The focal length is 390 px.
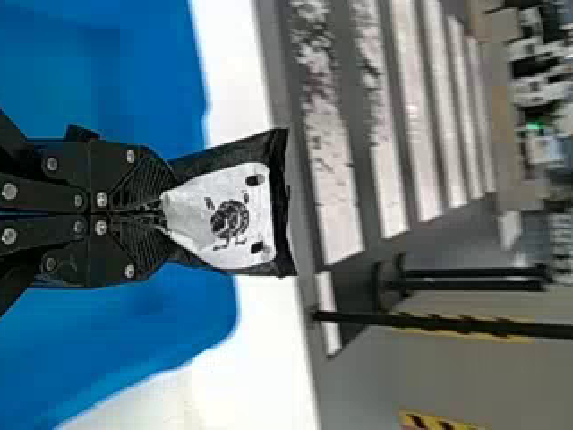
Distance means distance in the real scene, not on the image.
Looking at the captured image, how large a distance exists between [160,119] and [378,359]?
2.277m

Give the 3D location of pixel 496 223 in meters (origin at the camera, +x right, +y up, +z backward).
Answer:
(3.133, -0.119, -5.641)

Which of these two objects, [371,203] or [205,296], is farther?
[371,203]

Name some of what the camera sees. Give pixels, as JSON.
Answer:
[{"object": "packet", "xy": [228, 217]}]

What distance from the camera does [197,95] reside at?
0.336m

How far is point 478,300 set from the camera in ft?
7.874

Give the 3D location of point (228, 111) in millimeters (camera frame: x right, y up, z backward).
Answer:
(-69, 124, -467)

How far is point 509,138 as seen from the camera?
616.1 centimetres

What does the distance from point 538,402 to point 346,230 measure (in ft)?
4.346

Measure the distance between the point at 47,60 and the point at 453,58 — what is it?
4918mm

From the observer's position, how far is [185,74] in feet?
1.086

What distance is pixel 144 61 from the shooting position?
1.122 ft

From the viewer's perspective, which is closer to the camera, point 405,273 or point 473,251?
point 405,273

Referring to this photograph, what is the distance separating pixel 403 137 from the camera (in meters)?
2.954

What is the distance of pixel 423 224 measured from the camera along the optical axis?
3.123 meters

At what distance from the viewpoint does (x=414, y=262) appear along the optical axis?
2916mm

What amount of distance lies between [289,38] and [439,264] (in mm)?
2380

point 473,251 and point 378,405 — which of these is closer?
point 378,405
